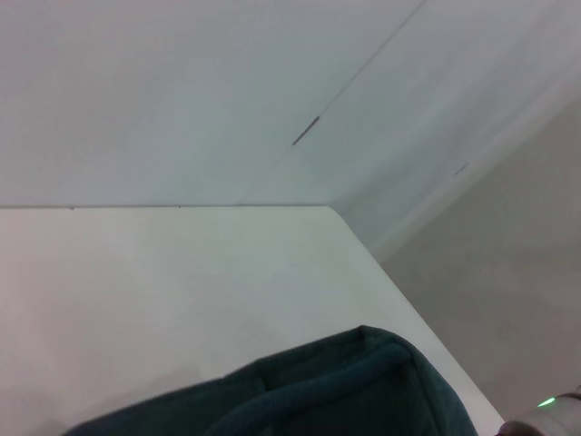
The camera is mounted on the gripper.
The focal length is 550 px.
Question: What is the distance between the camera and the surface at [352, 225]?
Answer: Roughly 43.0 inches.

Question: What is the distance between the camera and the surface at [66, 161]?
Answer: Roughly 16.0 inches.

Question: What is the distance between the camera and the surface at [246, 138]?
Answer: Roughly 21.3 inches.

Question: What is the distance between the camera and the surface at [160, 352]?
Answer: Roughly 16.6 inches.

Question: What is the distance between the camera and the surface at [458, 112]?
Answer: Roughly 35.5 inches.

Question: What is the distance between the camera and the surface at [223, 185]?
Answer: Roughly 23.4 inches.

